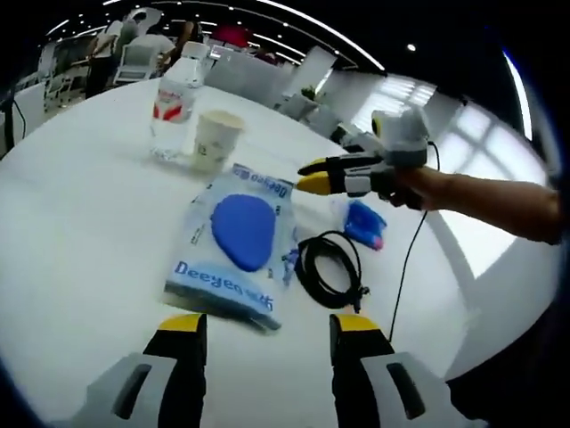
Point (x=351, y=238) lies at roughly 36.0 cm from the camera.
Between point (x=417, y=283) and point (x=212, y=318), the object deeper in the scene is point (x=417, y=283).
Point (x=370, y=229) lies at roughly 37.0 cm from the camera.
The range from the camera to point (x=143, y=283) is 16.5 cm.
